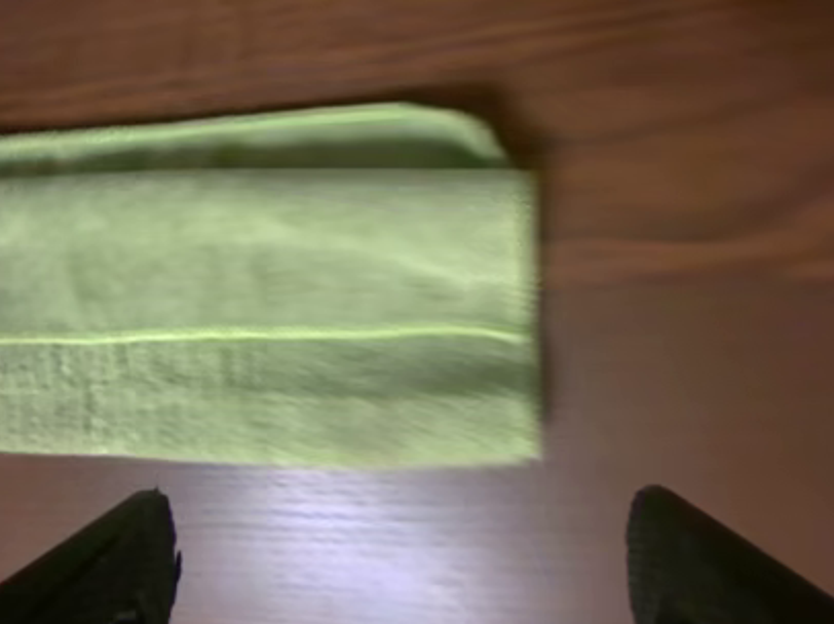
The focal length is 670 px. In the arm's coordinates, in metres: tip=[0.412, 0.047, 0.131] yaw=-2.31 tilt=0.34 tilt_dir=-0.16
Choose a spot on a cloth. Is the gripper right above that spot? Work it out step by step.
Cloth: pixel (218, 290)
Going straight down, the gripper lands at: (469, 341)
Error right in the image ≈ -0.092 m
Error up in the image ≈ 0.013 m
Image right, in the arm's axes = (cos(yaw), sin(yaw)) = (cos(-2.31), sin(-2.31)) = (-0.674, -0.739)
Image up, in the arm's axes = (-sin(yaw), cos(yaw)) = (0.739, -0.674)
Move = error right × image right + error up × image up = -0.092 × (-0.674, -0.739) + 0.013 × (0.739, -0.674) = (0.072, 0.059) m
New position = tip + move = (0.412, 0.047) + (0.072, 0.059) = (0.484, 0.106) m
Length of the move = √(0.072² + 0.059²) = 0.093 m
Lined up (within 0.02 m)? 0.093 ≥ 0.02, so no
